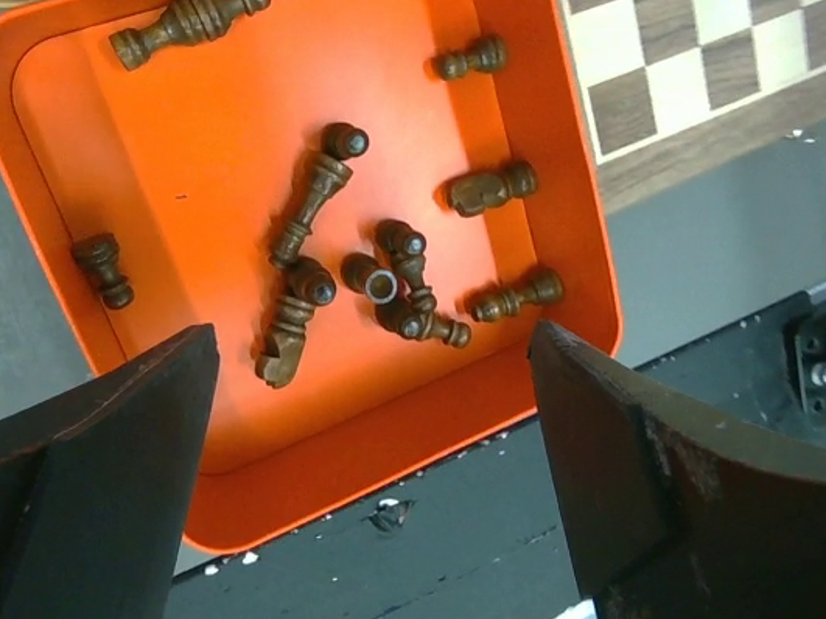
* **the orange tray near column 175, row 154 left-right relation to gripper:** left
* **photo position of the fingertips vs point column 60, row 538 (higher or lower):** higher
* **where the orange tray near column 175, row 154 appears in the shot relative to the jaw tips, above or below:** above
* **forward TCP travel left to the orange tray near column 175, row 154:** 9.7 centimeters
